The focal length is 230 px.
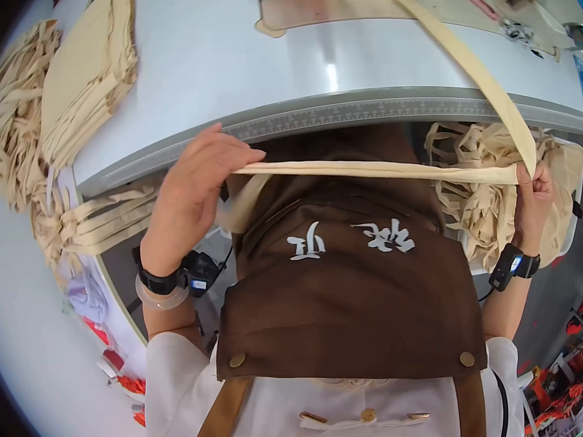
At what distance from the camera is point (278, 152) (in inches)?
15.12

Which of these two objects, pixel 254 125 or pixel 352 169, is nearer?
pixel 352 169

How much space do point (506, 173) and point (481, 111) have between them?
0.278 feet

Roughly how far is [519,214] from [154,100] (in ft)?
1.777

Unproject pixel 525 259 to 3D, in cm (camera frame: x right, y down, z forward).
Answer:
(32.6, 6.2, 19.3)

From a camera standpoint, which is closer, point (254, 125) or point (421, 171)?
point (421, 171)

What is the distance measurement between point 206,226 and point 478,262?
2.767 feet

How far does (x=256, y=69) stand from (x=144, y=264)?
0.793 feet

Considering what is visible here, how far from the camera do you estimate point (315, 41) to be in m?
0.197

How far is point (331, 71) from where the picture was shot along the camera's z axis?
0.207 m

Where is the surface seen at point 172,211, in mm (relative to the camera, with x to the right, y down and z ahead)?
(-95, -5, 166)

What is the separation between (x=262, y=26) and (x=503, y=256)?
0.433 meters

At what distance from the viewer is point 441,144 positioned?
2.651 feet

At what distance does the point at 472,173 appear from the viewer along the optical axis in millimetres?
182

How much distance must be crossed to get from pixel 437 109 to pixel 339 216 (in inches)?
7.30

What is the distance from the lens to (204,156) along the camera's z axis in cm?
17.3

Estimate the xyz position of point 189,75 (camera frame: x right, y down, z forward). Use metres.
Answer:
(-0.137, -0.180, 0.233)

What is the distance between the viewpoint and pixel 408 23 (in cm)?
16.5

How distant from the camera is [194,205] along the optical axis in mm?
171

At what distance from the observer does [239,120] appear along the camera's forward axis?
248 mm
